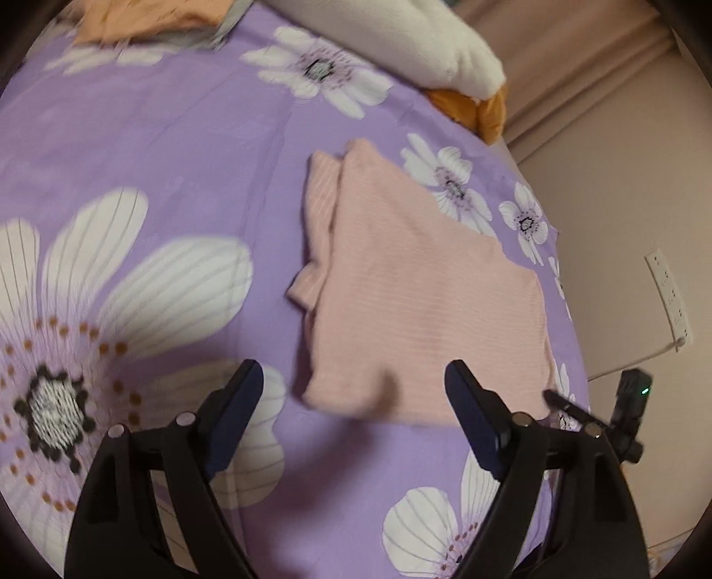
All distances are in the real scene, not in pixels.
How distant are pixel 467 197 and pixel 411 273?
30.1 cm

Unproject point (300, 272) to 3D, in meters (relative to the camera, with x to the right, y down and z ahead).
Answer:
(-0.036, -0.012, 0.170)

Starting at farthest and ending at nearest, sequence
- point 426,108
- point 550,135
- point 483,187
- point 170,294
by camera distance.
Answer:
point 550,135
point 483,187
point 426,108
point 170,294

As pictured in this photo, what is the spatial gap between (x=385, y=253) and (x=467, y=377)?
0.473 ft

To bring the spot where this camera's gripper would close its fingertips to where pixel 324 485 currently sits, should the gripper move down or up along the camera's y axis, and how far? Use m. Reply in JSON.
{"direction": "down", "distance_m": 0.065}

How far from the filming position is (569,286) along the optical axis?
37.95 inches

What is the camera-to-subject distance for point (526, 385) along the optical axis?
0.920 feet

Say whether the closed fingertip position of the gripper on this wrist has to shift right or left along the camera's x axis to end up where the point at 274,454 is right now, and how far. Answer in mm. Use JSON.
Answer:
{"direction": "left", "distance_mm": 40}

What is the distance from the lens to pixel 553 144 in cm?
111.7

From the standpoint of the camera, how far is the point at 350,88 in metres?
0.362

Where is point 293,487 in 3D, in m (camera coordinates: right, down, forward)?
(-0.032, 0.096, 0.108)

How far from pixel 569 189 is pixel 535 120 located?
428 mm

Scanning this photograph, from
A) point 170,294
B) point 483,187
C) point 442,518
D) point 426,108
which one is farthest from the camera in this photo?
point 483,187

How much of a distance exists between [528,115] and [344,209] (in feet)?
5.020

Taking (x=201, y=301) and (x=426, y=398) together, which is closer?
(x=201, y=301)

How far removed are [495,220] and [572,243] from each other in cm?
88.4

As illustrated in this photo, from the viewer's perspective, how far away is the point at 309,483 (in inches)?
4.45

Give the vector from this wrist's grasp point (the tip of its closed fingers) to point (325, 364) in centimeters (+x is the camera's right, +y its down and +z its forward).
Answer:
(-1.8, 0.5, 1.8)

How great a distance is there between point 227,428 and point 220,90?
0.311 metres

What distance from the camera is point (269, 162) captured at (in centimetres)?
20.0

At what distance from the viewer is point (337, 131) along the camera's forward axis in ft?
0.946

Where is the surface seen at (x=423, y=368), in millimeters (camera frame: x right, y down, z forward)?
(48, 56, 192)

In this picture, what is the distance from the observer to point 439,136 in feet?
1.441

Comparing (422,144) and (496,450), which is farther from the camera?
(422,144)

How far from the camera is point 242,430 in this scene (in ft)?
0.278

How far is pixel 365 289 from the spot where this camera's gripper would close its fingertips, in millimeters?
73

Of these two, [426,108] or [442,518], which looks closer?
[442,518]
